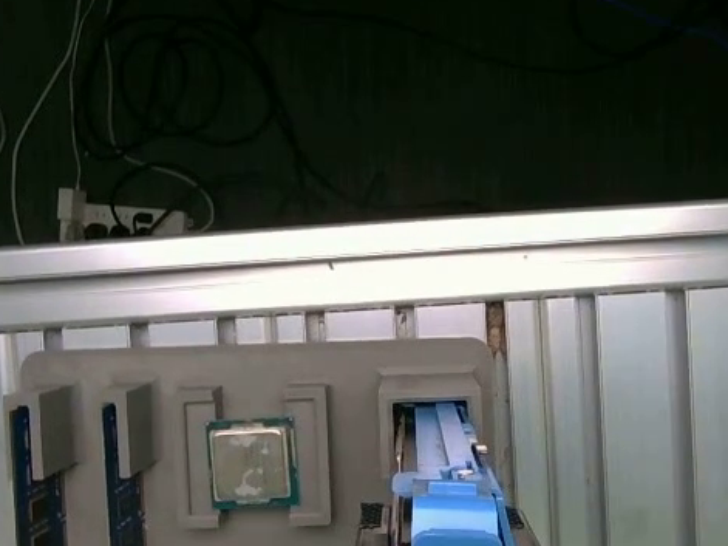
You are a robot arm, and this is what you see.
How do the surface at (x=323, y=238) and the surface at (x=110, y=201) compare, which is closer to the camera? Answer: surface at (x=323, y=238)
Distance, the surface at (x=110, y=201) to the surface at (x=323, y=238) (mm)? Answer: 996
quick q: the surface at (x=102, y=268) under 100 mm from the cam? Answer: no
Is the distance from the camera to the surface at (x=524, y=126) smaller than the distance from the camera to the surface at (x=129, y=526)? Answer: no
